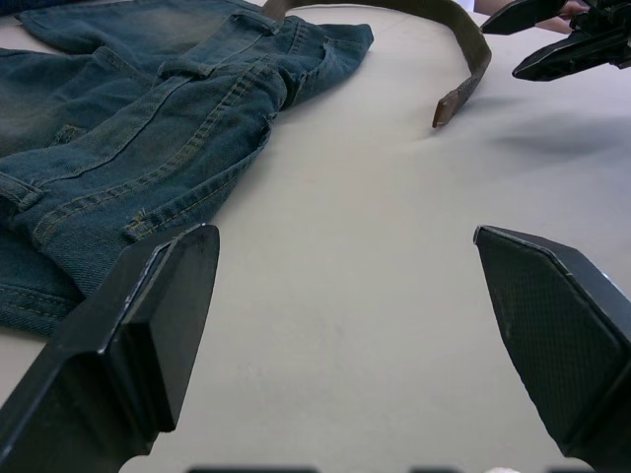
How far into the scene is the point at (284, 108), counting from the camera? Tell me briefly.
The depth of the point at (284, 108) is 13 inches.
i need the depth for the point at (153, 176)
Use a full sentence.
The photo places the point at (153, 176) at a depth of 10 inches.
At what distance from the camera does the point at (400, 166) appear? Use a full sentence.
The camera sees the point at (400, 166) at a depth of 11 inches.
